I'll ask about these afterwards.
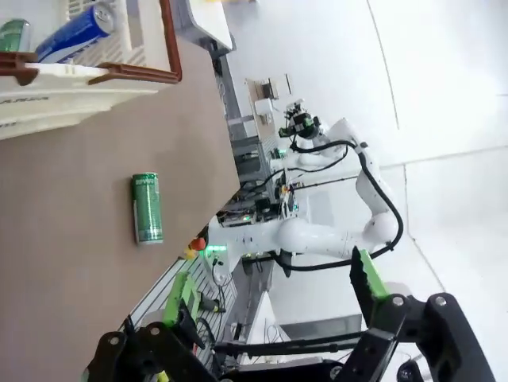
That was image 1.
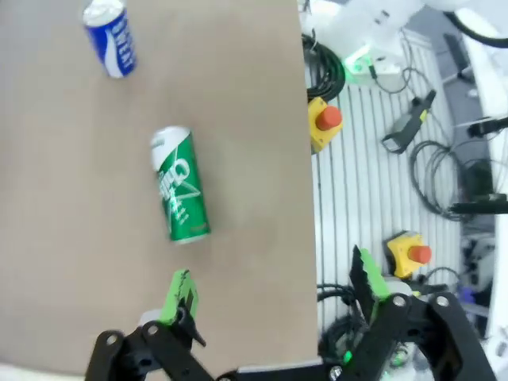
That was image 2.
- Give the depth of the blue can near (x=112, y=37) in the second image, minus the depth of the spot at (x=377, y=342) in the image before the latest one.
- 0.19 metres
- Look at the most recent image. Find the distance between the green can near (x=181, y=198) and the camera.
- 0.32 metres
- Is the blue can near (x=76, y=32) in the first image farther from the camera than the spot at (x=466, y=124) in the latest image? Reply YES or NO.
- NO
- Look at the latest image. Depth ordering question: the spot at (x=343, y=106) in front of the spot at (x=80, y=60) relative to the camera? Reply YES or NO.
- NO
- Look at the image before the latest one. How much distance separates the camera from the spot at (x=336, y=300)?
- 3.62 metres
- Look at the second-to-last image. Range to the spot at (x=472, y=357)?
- 0.06 metres
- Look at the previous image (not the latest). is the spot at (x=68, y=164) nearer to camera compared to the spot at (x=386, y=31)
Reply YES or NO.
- YES
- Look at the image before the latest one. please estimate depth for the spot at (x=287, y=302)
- 3.96 metres
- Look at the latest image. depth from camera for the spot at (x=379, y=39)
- 0.49 metres
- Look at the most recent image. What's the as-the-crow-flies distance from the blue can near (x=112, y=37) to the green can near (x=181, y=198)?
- 0.20 metres
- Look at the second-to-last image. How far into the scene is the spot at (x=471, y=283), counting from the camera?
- 2.54 metres
